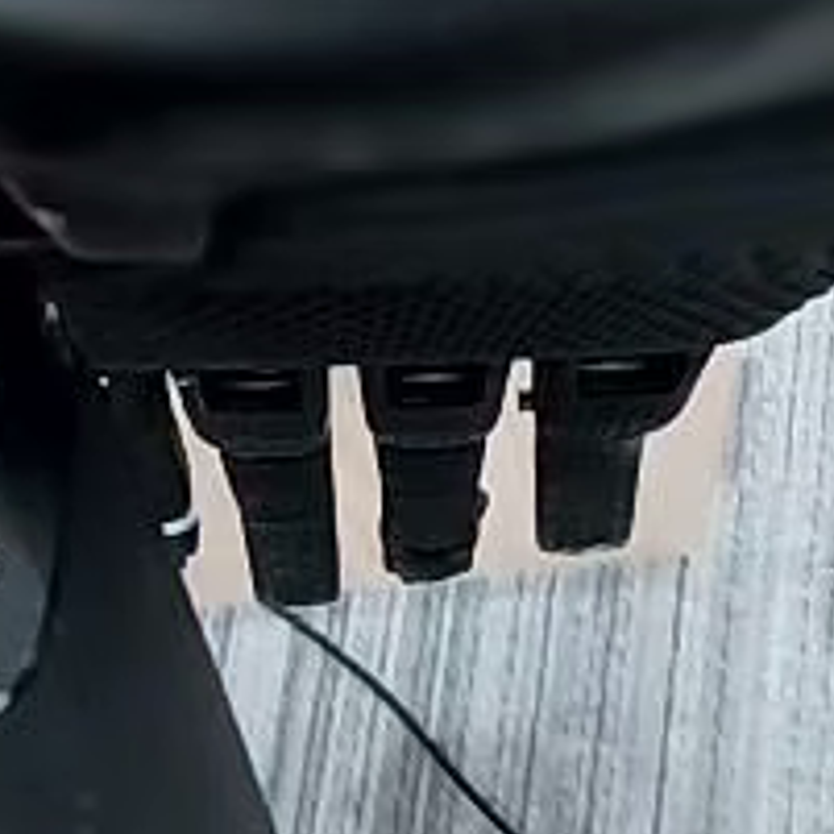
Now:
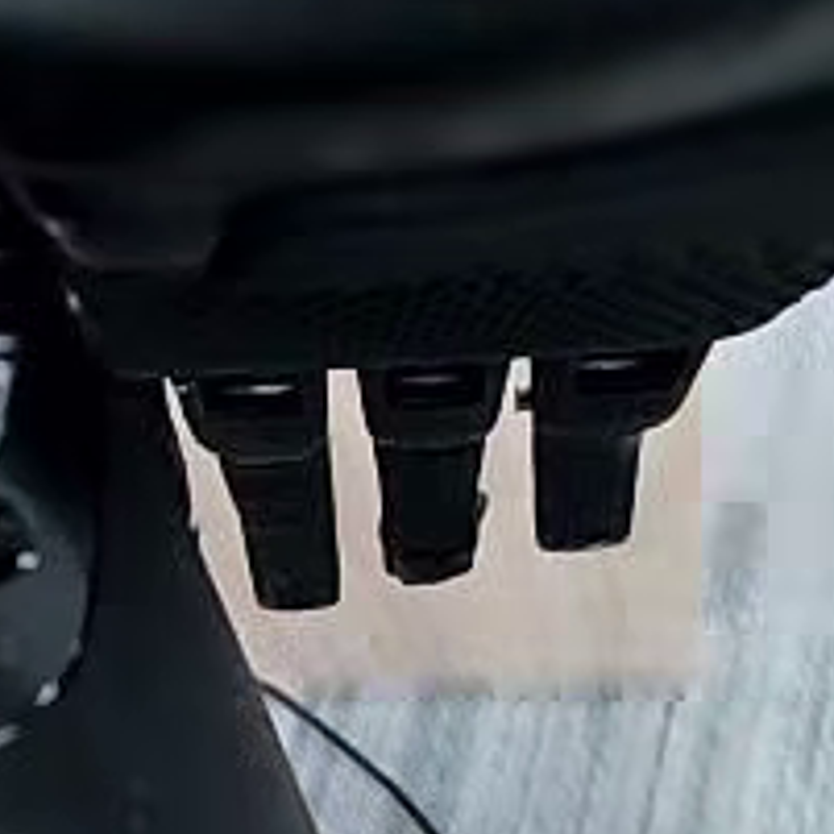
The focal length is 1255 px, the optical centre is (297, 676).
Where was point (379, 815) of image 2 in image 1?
[384, 730]
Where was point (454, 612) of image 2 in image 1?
hidden
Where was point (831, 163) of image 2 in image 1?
on the gripper
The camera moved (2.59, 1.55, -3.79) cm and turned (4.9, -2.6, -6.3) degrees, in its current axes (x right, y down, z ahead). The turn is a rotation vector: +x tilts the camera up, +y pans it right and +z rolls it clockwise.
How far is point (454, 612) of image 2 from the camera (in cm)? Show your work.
Same point in image 1: hidden, so can't triangulate
Estimated depth ≈ 58.5 cm
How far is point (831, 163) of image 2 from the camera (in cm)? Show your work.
Same point in image 1: it moves with the camera, so can't triangulate
Estimated depth ≈ 5.5 cm
